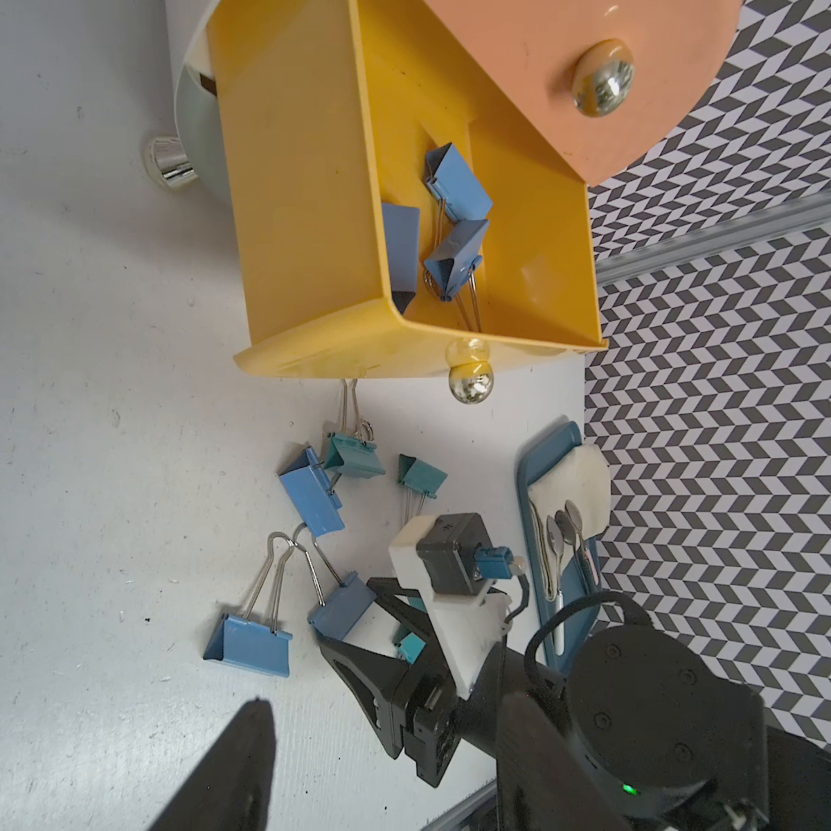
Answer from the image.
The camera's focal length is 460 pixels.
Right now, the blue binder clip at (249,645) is 21.2 centimetres from the gripper tips.
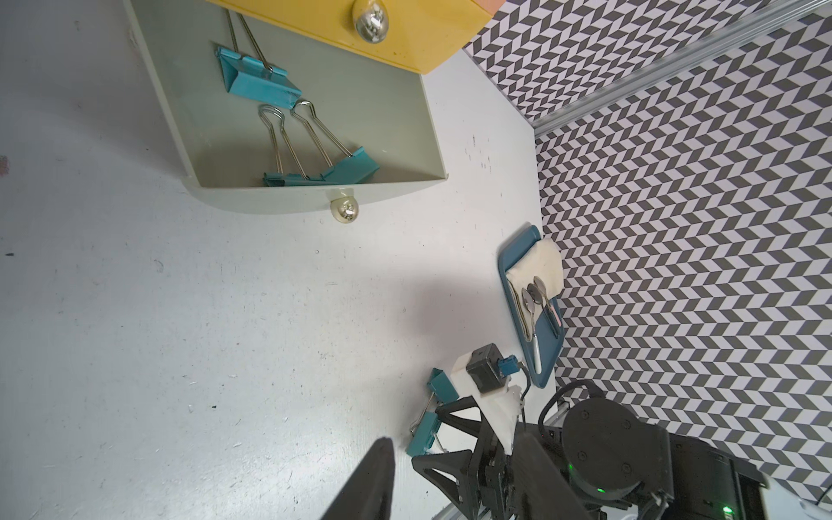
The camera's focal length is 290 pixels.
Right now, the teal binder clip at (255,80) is 28.2 centimetres from the gripper tips.
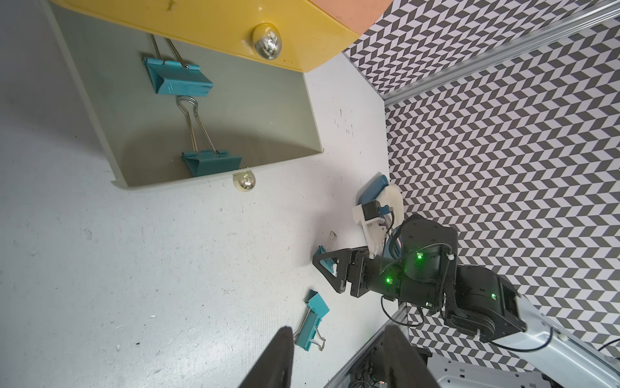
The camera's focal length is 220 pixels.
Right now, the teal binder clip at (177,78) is 25.8 centimetres from the gripper tips.
